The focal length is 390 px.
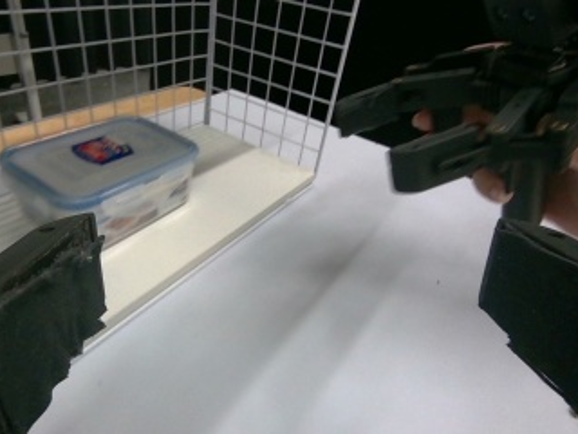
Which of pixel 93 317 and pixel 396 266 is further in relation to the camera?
pixel 396 266

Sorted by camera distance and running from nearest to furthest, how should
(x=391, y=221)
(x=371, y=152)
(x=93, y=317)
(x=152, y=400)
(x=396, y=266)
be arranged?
(x=93, y=317) < (x=152, y=400) < (x=396, y=266) < (x=391, y=221) < (x=371, y=152)

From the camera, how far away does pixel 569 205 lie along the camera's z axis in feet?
0.814

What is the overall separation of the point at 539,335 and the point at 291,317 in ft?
0.669

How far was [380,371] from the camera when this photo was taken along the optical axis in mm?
252

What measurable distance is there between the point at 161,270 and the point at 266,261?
8.6cm

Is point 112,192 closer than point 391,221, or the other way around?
point 112,192

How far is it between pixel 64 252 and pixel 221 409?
0.168m

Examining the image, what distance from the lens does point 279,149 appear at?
0.478 metres

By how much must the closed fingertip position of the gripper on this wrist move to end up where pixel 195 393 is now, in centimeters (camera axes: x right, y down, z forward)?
(-5.2, 9.1, 10.1)

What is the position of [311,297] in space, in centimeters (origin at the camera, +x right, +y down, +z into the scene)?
(1.6, 5.9, 29.3)

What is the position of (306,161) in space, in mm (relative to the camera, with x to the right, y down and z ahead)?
(19, -65, 470)

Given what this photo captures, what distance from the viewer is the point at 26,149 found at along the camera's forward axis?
0.260 m

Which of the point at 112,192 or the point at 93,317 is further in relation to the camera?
the point at 112,192

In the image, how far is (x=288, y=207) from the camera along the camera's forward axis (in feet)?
1.268

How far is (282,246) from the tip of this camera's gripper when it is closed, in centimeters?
22.2

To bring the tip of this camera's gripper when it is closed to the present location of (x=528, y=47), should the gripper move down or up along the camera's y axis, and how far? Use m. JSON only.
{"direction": "up", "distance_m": 0.096}

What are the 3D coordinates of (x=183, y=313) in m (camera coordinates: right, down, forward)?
(-0.071, 0.065, 0.257)

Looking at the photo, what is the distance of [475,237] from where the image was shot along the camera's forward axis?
1.327ft

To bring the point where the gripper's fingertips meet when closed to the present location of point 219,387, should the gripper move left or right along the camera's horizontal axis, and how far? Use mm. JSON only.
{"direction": "left", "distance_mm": 39}

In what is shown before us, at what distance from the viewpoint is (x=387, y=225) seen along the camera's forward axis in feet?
1.289

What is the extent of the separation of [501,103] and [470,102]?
21 millimetres

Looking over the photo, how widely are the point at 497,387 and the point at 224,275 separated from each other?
195 mm

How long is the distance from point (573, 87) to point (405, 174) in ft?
0.275

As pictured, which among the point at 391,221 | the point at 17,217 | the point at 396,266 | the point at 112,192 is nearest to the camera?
the point at 112,192

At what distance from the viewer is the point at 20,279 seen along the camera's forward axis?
6.1 cm

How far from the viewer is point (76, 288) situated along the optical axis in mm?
76
